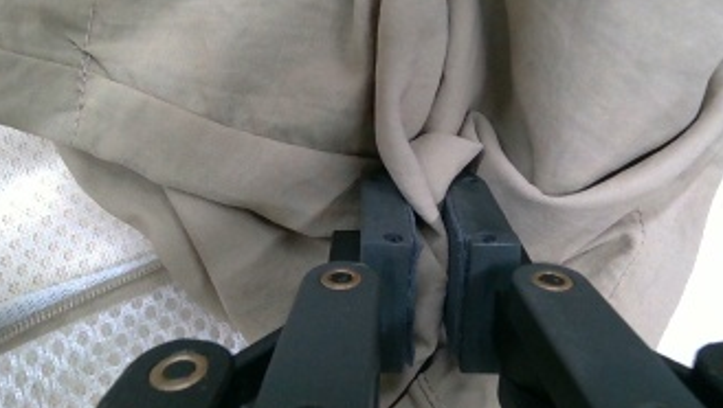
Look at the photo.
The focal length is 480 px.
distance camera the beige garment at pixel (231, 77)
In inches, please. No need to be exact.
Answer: 3 in
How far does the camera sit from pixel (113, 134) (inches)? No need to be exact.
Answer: 3 in
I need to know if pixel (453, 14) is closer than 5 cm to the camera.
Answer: No
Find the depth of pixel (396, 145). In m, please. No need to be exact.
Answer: 0.08 m
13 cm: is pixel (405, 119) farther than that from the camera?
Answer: No
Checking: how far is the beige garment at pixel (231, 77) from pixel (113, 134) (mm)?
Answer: 23 mm
